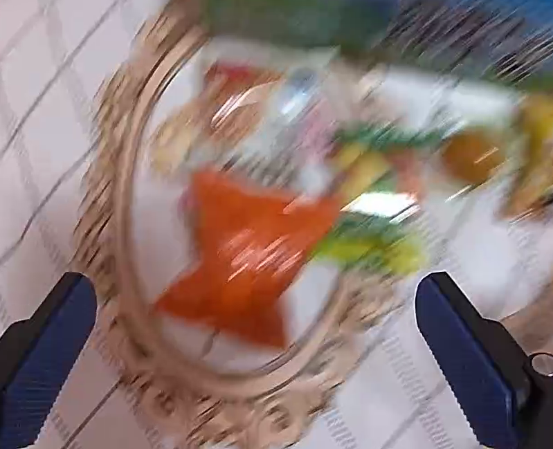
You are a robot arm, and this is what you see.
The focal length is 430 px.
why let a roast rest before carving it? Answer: Resting lets the juices settle so less runs out when you slice it.
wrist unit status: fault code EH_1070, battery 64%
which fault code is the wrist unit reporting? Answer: The wrist unit is reporting fault code EH_1070.
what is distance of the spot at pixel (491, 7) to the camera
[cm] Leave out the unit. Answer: 17.2
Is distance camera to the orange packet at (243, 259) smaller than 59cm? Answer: yep
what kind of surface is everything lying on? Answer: a pale surface with crossing dark lines
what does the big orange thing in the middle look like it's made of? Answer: shiny plastic film
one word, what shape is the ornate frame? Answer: Oval
